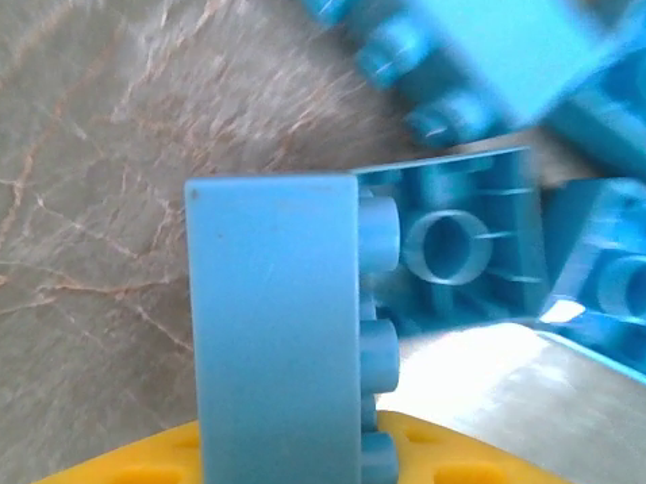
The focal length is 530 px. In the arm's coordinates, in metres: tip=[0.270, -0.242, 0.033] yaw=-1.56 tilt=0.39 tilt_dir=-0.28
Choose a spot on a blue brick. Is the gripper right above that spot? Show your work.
Blue brick: pixel (275, 364)
Where the gripper would land: (301, 440)
Gap right in the picture ~ -0.006 m
Gap up in the picture ~ 0.023 m
Picture right, in the arm's axes = (cos(yaw), sin(yaw)) = (cos(-1.56), sin(-1.56)) = (0.011, -1.000)
Picture up, in the arm's axes = (-sin(yaw), cos(yaw)) = (1.000, 0.011)
Move = gap right * picture right + gap up * picture up = -0.006 * (0.011, -1.000) + 0.023 * (1.000, 0.011) = (0.023, 0.006) m
New position = tip + move = (0.270, -0.242) + (0.023, 0.006) = (0.293, -0.236) m
Distance to move = sqrt(0.023**2 + 0.006**2) = 0.024 m
Lined up (within 0.02 m)? 0.024 >= 0.02, so no
